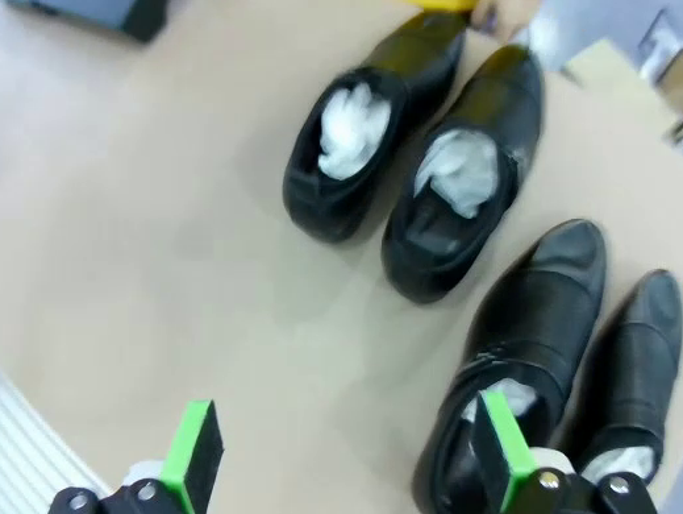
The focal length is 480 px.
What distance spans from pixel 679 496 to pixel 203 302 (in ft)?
4.704

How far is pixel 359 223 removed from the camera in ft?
1.363

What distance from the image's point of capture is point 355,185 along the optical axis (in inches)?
13.79

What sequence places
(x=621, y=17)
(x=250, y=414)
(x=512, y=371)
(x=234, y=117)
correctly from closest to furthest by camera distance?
(x=512, y=371) → (x=250, y=414) → (x=234, y=117) → (x=621, y=17)

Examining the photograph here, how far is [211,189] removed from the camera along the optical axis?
455 mm

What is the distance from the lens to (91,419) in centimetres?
41.1

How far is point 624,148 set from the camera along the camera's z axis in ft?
1.359

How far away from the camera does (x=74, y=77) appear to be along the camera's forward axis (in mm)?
527

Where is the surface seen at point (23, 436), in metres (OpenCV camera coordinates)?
(-0.465, 0.259, 0.554)

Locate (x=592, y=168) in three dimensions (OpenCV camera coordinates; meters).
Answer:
(0.243, -0.087, 0.414)

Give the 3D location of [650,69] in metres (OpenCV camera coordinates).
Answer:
(1.031, -0.633, 1.276)

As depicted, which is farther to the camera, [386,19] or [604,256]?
[386,19]

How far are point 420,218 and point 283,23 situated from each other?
0.293m

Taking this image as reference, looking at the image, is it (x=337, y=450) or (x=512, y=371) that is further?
(x=337, y=450)

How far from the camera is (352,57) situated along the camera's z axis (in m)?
0.475

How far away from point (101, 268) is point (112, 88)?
225 millimetres

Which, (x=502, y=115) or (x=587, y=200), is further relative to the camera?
(x=587, y=200)

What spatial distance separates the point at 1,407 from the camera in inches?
22.44

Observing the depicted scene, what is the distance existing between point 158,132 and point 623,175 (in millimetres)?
482

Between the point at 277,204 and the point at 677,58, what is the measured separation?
1343 mm

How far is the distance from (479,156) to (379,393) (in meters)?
0.209

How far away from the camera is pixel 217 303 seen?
425mm

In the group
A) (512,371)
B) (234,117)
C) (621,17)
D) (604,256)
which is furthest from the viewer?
(621,17)
